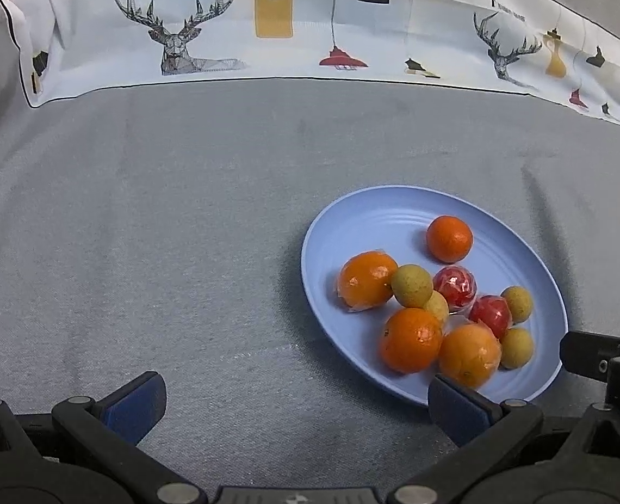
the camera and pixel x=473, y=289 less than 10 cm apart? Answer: No.
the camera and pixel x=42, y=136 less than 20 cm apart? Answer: No.
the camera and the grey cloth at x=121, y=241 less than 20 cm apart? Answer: No.
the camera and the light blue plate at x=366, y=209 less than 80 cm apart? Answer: Yes.
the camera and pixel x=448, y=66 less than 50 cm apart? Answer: No.
